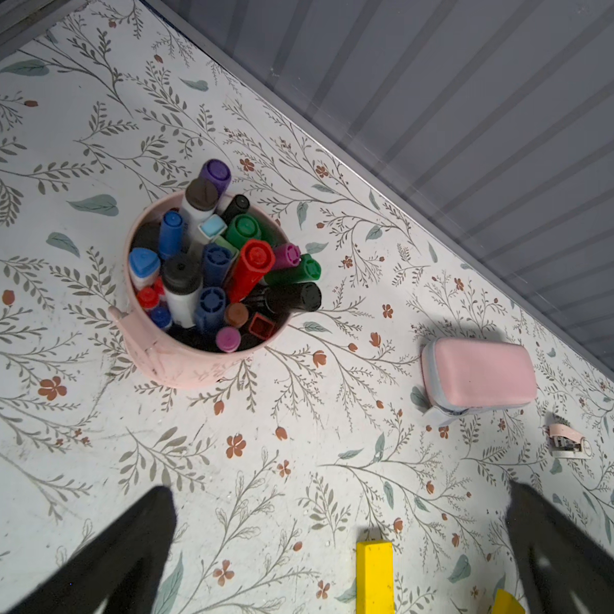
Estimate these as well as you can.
teleop check: sideways distance from claw to the pink bucket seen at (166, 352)? 9.0 cm left.
Give the straight-line distance between the long yellow block seen at (374, 553) and the tool tip. 24.0 cm.
find the forward offset of the pink bucket from the fingertips along the tool axis 8.8 cm.
